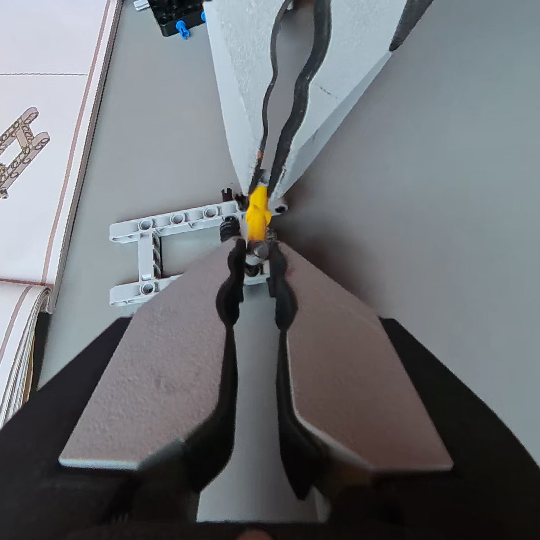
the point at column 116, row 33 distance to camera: 24.2 centimetres.
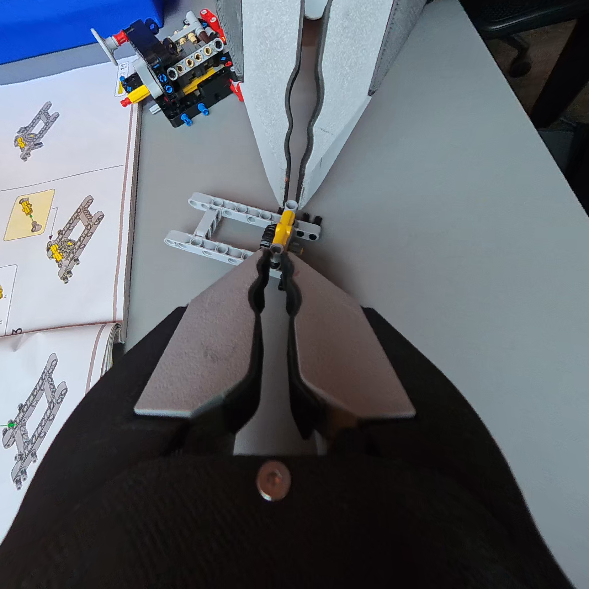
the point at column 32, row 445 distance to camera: 14.9 centimetres.
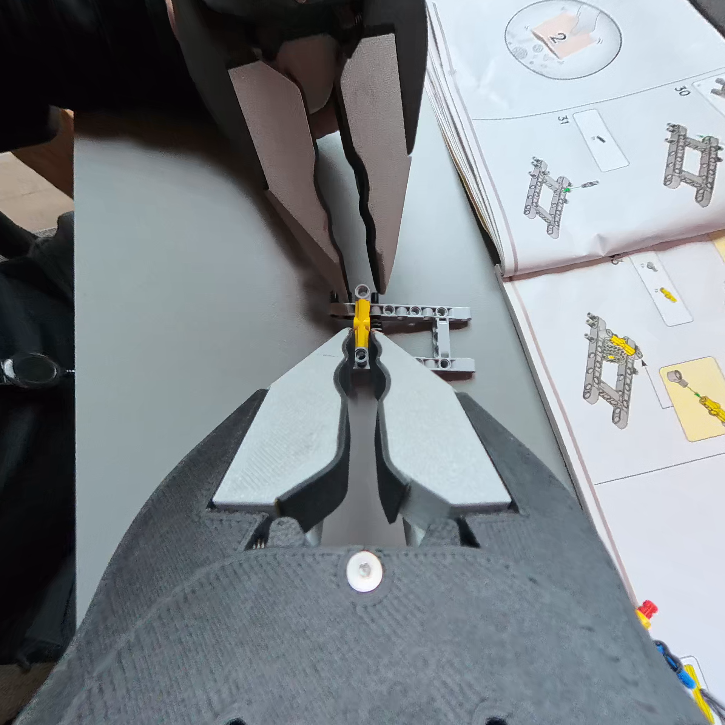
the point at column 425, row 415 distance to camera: 8.7 centimetres.
